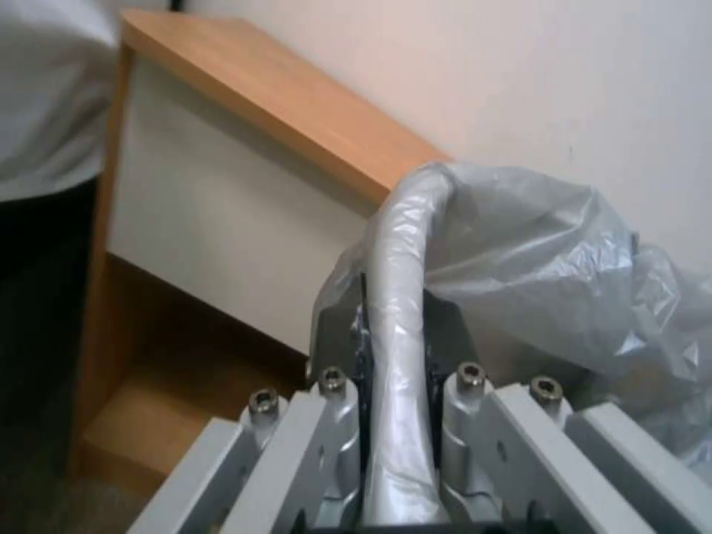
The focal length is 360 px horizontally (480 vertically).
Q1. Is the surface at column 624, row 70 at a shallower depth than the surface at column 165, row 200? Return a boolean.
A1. false

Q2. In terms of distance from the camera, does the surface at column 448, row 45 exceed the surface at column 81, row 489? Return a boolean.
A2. true

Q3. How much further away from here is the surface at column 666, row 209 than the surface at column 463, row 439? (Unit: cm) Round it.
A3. 57 cm

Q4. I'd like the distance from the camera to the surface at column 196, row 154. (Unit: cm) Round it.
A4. 31 cm

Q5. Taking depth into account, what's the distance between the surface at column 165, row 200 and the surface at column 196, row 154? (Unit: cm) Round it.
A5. 5 cm

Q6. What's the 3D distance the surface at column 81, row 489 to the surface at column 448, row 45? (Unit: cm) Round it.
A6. 70 cm

